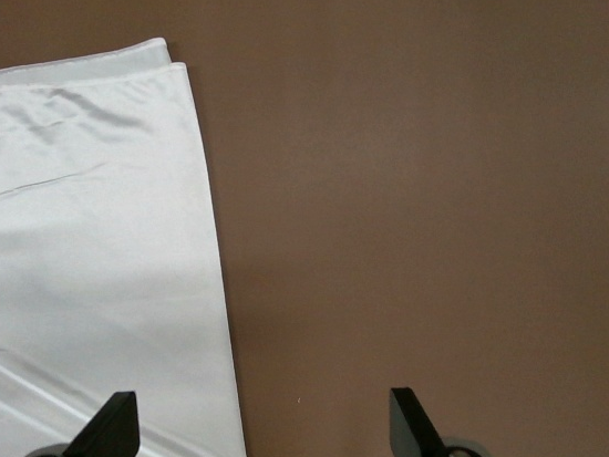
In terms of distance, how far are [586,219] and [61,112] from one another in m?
0.805

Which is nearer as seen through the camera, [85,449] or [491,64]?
[85,449]

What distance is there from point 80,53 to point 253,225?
1.161ft

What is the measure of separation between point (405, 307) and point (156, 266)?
0.386 meters

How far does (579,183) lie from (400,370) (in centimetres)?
39.6

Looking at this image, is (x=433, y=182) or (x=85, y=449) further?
(x=433, y=182)

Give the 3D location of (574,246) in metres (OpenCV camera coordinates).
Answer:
(0.415, 0.028, 0.665)

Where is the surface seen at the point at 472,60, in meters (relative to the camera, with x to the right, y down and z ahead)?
(0.247, -0.247, 0.640)

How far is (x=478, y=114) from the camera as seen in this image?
64.5 cm

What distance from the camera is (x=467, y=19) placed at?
2.084ft

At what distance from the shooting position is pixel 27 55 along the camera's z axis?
615 mm

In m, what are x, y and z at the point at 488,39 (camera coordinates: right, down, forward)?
(0.270, -0.278, 0.638)

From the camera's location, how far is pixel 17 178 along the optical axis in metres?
0.624

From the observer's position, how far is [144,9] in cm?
61.7

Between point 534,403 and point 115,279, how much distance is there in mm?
685

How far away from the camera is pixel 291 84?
0.633 m

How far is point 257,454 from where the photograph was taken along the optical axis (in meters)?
0.670

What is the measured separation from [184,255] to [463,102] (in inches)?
18.68

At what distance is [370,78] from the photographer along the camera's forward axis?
0.636m

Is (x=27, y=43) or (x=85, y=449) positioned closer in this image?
(x=85, y=449)

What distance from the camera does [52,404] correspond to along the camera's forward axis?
64.8cm
